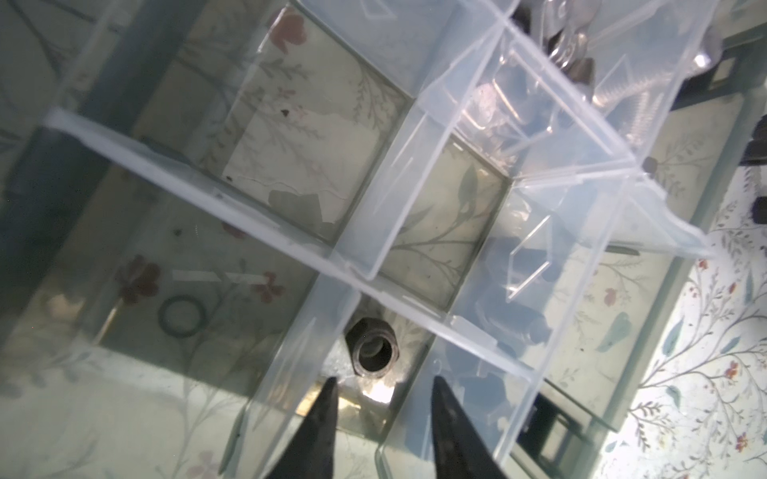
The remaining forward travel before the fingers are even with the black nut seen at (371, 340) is 3 cm.
